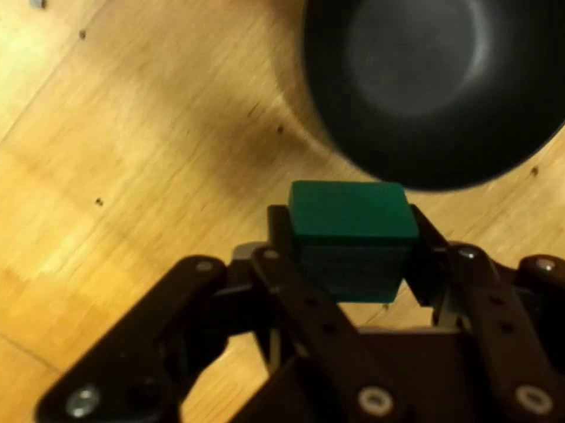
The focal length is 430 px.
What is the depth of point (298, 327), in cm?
8.7
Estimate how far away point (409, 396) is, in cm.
7.7
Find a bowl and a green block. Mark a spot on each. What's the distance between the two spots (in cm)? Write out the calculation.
Bowl: at (454, 141), depth ~ 33.8 cm
Green block: at (354, 208), depth ~ 14.9 cm
Gap across the image ~ 12.8 cm
Depth gap = 33.8 - 14.9 = 18.9 cm
Total distance = sqrt(gap across the image**2 + depth gap**2) = sqrt(12.8**2 + 18.9**2) = 22.8 cm
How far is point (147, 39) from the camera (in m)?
0.33
